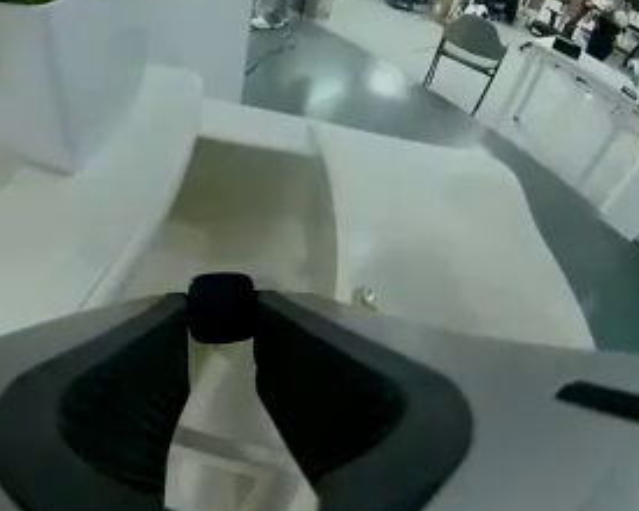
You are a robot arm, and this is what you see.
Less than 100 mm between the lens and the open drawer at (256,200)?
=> Nope.
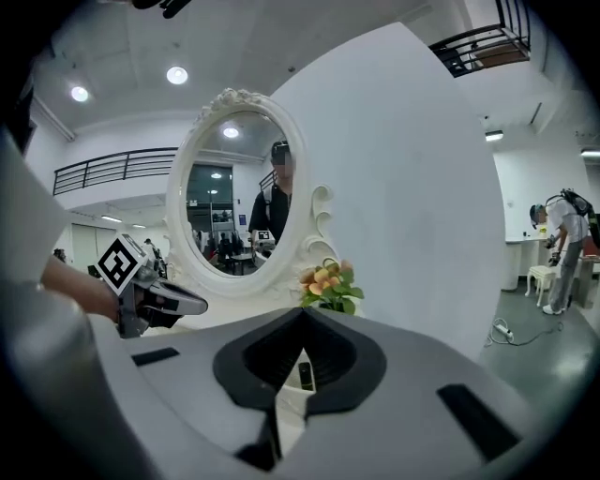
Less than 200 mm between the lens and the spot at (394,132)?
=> Nope.
